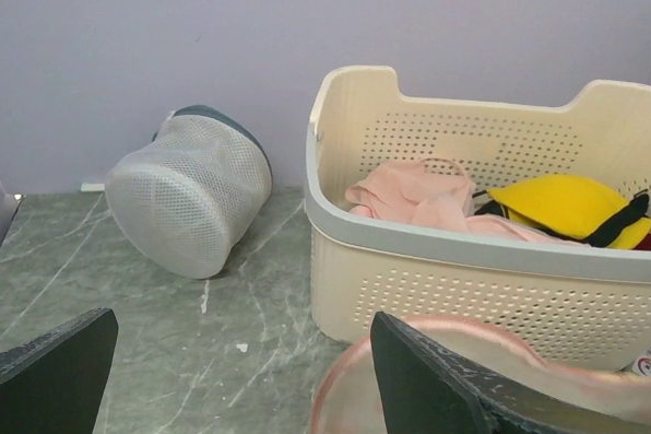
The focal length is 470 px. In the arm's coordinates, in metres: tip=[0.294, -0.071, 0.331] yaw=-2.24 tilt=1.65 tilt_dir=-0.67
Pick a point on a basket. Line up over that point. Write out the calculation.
Basket: at (589, 301)
Where the gripper would land: below the picture
Offset right in the picture ~ 0.269 m
Offset up in the picture ~ 0.154 m
Picture right, in the arm's axes = (cos(yaw), sin(yaw)) = (cos(-2.24), sin(-2.24)) = (-0.620, -0.784)
Picture up, in the arm's axes = (-sin(yaw), cos(yaw)) = (0.784, -0.620)
Move = offset right * picture right + offset up * picture up = 0.269 * (-0.620, -0.784) + 0.154 * (0.784, -0.620) = (-0.046, -0.306) m
Target = tip + move = (0.294, -0.071) + (-0.046, -0.306) = (0.248, -0.377) m
Length of the move = sqrt((-0.046)**2 + (-0.306)**2) = 0.309 m
Lined up already (within 0.02 m)? 0.309 >= 0.02, so no
